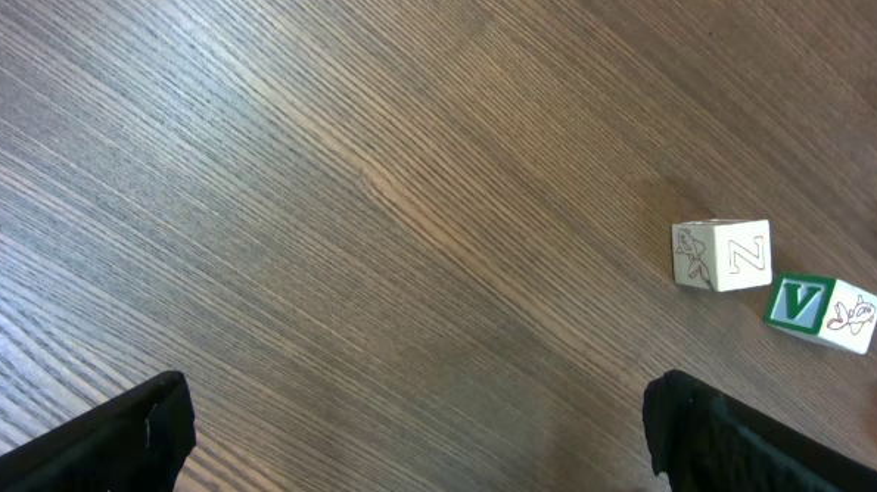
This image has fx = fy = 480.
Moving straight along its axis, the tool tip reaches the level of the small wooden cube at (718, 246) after 12 cm.
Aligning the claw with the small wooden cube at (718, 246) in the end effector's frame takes 13 cm right and 3 cm down.
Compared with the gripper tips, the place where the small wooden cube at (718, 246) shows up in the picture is higher.
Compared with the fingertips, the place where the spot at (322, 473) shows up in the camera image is lower.
